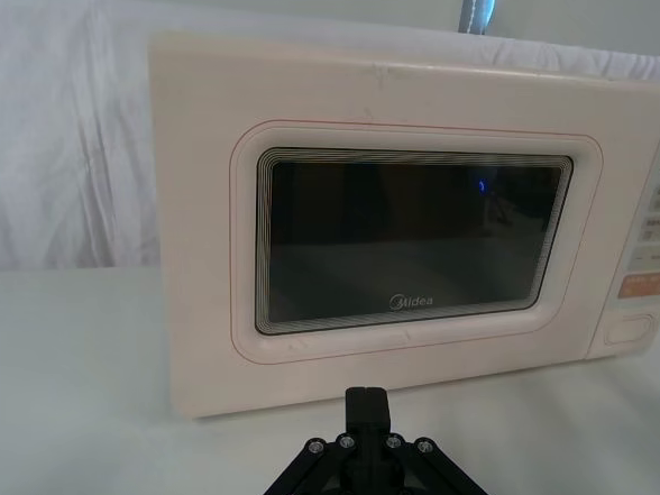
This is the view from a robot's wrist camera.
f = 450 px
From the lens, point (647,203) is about 0.343 meters away.
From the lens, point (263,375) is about 0.303 meters away.
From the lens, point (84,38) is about 0.508 meters away.
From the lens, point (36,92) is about 0.515 meters away.
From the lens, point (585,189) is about 0.322 meters away.
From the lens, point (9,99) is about 0.511 meters away.
